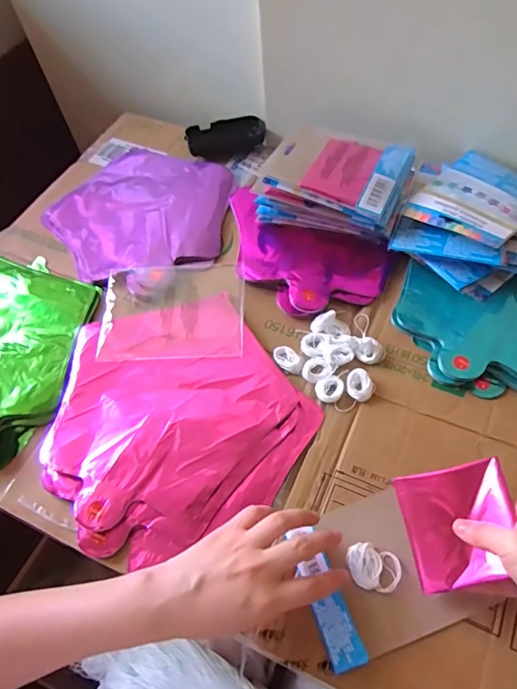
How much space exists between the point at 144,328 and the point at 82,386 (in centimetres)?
8.9

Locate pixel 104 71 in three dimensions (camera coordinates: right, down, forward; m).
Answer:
(-0.327, -0.574, 1.023)

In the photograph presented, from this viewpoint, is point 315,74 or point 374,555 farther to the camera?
point 315,74

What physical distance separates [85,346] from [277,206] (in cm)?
27.8

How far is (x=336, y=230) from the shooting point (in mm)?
557

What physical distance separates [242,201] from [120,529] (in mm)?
434

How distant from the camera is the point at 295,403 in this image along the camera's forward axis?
17.57 inches

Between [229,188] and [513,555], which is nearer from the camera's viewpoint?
[513,555]

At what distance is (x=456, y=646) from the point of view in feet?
1.111

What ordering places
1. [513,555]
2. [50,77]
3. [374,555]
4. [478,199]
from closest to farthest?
1. [513,555]
2. [374,555]
3. [478,199]
4. [50,77]

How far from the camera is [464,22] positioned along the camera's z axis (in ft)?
2.011

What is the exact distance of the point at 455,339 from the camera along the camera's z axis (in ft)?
1.526

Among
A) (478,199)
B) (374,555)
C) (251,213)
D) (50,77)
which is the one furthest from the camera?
(50,77)

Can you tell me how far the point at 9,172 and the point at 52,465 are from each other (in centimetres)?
79.6

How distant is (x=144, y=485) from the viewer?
1.332 feet

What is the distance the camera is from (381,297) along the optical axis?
0.520 m

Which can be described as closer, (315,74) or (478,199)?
(478,199)

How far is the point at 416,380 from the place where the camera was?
1.493 feet

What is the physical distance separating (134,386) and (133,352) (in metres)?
0.045

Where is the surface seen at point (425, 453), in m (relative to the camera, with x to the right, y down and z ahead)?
(0.158, 0.104, 0.418)

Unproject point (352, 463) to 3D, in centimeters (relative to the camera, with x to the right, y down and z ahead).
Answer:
(8.8, 11.3, 42.0)

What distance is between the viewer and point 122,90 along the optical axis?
1.069 meters

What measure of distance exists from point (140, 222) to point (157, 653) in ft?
1.659
